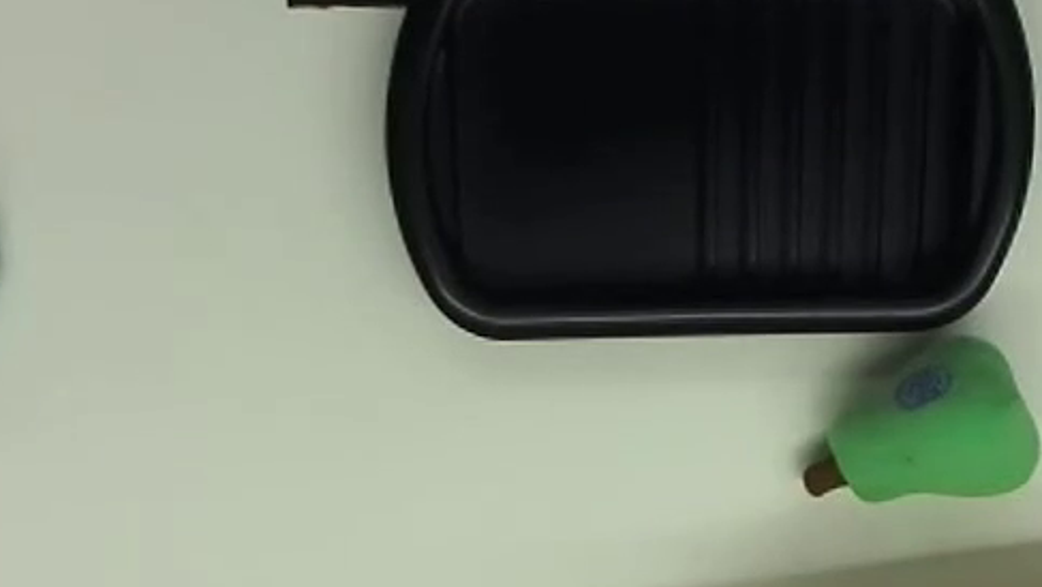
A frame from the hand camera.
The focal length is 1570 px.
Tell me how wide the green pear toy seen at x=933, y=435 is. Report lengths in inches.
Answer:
2.2 inches
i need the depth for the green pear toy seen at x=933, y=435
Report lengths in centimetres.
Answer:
The depth is 63.9 centimetres.
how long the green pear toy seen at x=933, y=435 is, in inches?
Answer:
That's around 3.2 inches.
